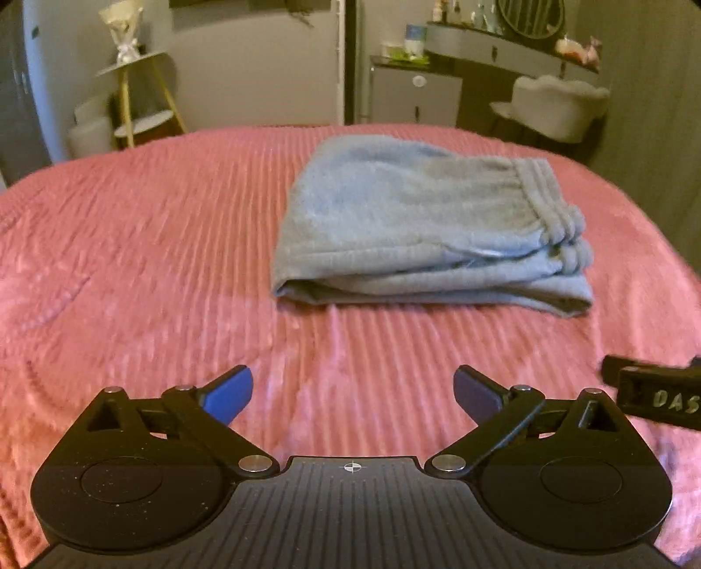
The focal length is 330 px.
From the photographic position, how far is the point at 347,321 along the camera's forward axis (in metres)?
0.271

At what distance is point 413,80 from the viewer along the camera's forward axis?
1190 mm

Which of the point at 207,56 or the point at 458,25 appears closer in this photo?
the point at 458,25

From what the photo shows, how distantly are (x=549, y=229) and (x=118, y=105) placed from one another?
2228 millimetres

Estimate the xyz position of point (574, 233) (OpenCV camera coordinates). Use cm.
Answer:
(22.1, -5.7, 27.1)

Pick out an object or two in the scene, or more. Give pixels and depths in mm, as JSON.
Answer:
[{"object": "pink ribbed bedspread", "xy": [145, 263], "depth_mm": 302}, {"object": "gold-legged side table", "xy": [125, 100], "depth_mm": 1168}, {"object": "grey pants", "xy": [421, 228], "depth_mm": 279}]

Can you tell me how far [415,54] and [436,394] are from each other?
1669 millimetres

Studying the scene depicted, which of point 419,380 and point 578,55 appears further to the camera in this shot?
point 578,55

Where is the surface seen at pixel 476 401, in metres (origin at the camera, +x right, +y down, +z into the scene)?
(0.046, 0.042, 0.112)

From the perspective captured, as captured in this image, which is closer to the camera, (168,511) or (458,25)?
(168,511)

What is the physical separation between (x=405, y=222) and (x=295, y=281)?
0.368ft

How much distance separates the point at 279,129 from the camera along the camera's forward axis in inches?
22.12

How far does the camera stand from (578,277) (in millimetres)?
284

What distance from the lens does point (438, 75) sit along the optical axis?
1165 mm

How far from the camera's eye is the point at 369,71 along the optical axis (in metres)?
1.294

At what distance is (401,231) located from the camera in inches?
10.74

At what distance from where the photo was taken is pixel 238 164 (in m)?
0.448

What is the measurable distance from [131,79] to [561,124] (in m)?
2.364
